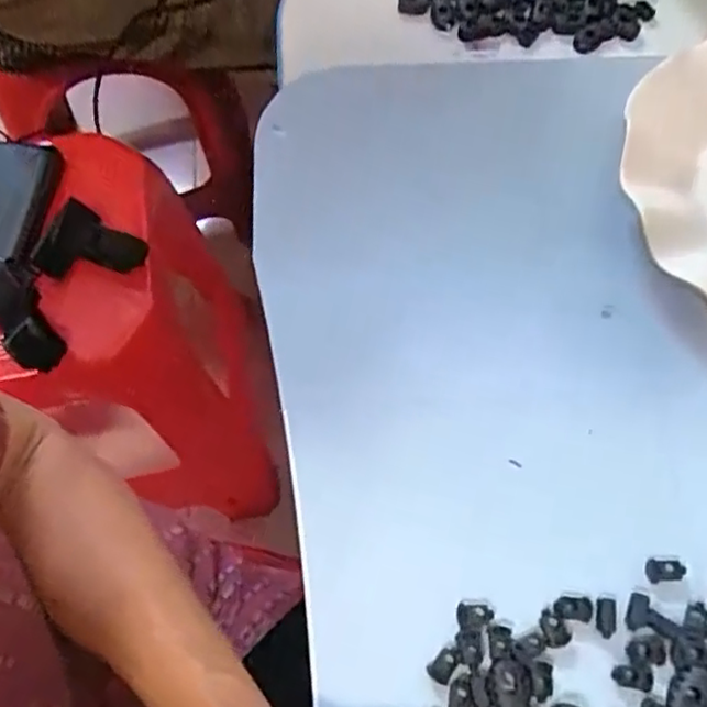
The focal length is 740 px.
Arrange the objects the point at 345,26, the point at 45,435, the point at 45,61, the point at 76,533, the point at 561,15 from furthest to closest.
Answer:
the point at 45,61
the point at 345,26
the point at 561,15
the point at 45,435
the point at 76,533

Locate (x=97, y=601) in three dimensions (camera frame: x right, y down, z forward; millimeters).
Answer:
(-113, 110, 319)

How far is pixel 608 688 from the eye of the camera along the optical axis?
0.302m

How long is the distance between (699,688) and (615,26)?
447mm

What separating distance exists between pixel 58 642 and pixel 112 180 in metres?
0.498

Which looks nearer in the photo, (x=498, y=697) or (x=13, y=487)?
(x=498, y=697)

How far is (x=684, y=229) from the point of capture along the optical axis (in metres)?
0.378

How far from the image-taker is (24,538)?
32.5 cm

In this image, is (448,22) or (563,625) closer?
(563,625)

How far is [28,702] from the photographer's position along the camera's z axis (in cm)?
33.0

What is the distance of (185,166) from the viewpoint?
1.475 metres

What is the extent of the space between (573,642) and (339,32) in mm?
536

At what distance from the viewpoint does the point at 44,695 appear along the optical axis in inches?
13.33

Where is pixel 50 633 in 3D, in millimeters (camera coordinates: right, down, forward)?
(-144, 133, 341)

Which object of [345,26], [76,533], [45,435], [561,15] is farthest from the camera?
[345,26]

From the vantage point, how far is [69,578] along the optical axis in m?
0.324

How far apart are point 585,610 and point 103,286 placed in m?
0.506

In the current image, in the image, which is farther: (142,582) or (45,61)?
(45,61)

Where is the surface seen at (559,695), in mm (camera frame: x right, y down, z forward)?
(84, 141, 300)

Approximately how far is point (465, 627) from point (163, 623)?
128 mm

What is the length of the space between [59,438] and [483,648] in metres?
0.229

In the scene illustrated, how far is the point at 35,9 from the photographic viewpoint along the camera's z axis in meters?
0.750

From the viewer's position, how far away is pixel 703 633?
0.308 meters
